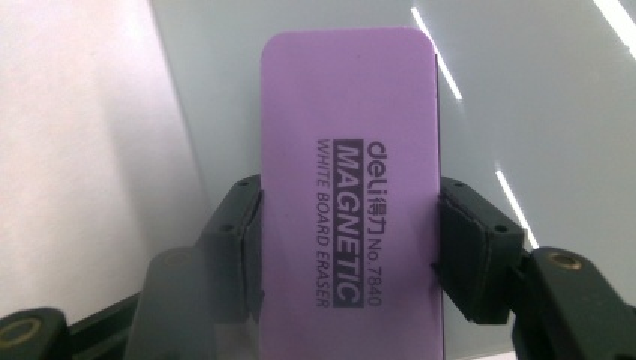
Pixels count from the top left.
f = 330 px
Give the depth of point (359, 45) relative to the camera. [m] 0.080 m
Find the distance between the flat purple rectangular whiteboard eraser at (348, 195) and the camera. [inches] 3.1 in
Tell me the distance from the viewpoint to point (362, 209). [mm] 78 mm
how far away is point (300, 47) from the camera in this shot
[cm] 8.1 cm
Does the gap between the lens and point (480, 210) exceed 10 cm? no
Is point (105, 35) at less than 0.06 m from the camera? no
